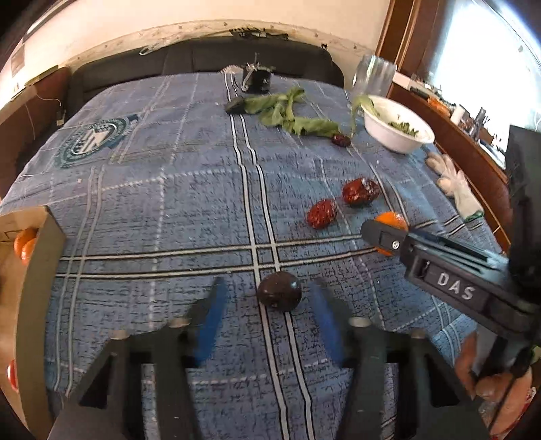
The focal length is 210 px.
By my estimate, the point at x=319, y=259 is 15.2 centimeters from the camera.
Along the camera's viewing axis, the point at x=410, y=341 is 6.1 centimeters out.
The point at x=410, y=341 and the point at x=344, y=385 are 6.5 centimeters apart.
